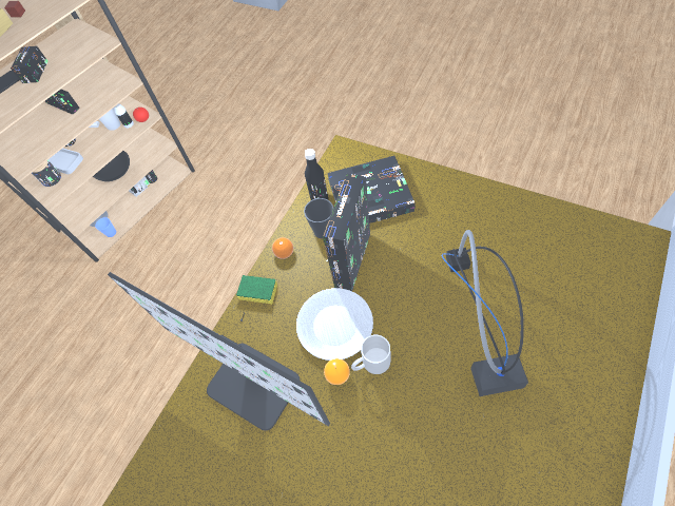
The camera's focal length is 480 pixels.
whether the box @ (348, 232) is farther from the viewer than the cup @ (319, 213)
nope

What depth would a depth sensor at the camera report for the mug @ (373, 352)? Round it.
133 cm

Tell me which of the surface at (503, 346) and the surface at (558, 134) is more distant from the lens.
the surface at (558, 134)

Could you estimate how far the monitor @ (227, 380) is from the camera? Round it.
133 cm

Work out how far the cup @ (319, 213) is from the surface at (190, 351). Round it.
93 cm

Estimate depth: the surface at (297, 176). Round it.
248 cm

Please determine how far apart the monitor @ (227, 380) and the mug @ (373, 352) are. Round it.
41 cm

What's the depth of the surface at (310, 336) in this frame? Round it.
137 cm

